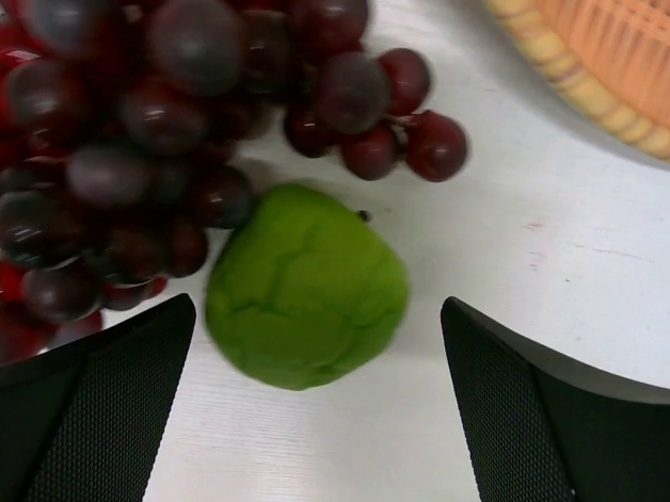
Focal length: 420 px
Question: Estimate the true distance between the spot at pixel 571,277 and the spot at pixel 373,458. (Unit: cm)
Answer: I'd say 16.6 centimeters.

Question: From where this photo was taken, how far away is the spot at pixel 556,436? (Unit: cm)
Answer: Somewhere near 7.1 centimeters.

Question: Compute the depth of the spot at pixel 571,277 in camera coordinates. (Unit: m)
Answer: Approximately 0.193 meters.

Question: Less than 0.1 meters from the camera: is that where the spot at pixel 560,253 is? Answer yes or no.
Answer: no

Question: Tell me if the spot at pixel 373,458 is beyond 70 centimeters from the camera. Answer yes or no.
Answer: no

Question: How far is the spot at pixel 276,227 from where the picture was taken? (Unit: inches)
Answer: The camera is 5.3 inches from the spot at pixel 276,227.

